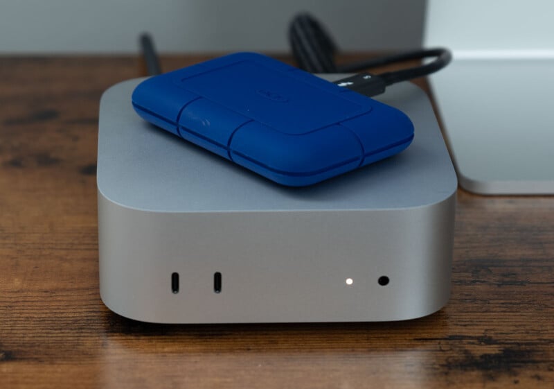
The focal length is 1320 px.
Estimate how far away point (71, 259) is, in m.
0.53
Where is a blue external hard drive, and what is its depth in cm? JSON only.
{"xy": [273, 117], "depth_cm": 47.4}
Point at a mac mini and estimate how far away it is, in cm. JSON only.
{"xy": [269, 229], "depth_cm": 45.2}
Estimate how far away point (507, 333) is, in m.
0.48
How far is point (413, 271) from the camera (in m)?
0.46
